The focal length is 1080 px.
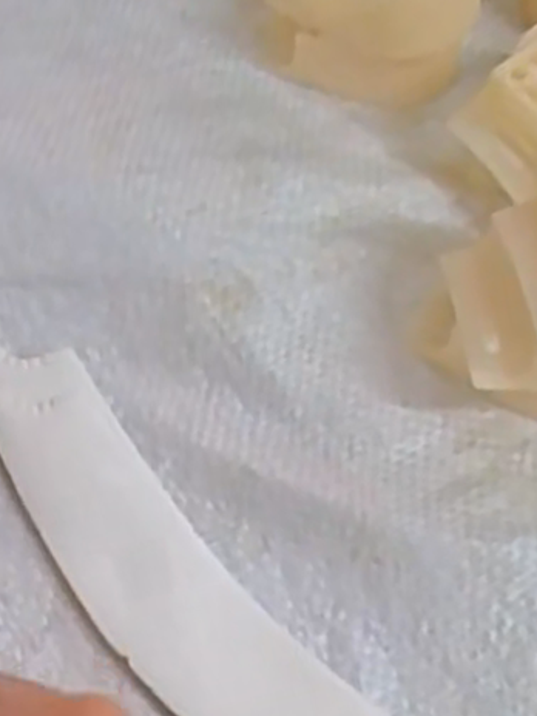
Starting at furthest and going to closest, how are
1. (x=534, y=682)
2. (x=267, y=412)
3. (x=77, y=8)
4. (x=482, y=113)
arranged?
(x=77, y=8) > (x=482, y=113) > (x=267, y=412) > (x=534, y=682)

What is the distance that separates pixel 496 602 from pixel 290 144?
6.09 inches

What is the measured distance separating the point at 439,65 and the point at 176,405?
0.472 feet

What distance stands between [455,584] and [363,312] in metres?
0.084

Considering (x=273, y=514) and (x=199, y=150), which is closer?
(x=273, y=514)

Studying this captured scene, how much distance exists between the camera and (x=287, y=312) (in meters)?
0.314

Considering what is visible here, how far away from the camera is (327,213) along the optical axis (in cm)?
33.1

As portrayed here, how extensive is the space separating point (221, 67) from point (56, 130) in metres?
0.066

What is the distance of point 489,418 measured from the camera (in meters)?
0.309

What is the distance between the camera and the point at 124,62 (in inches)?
14.07

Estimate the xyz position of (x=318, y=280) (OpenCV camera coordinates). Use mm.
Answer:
(14, -23, 321)

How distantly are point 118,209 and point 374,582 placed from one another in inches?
5.11

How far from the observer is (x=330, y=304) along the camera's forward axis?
0.318m

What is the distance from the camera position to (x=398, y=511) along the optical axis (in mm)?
286

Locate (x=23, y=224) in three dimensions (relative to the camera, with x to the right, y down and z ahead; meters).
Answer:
(-0.072, -0.039, 0.312)

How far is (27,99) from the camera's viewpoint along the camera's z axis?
1.108 feet

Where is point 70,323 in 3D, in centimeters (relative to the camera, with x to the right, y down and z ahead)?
(-5.8, -1.0, 31.0)

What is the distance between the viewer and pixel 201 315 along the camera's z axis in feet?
1.016

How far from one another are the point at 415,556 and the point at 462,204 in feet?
0.389

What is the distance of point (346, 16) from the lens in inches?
13.77

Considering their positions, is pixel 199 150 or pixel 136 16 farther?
pixel 136 16

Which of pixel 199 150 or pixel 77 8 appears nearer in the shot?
pixel 199 150

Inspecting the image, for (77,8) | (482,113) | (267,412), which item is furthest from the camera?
(77,8)
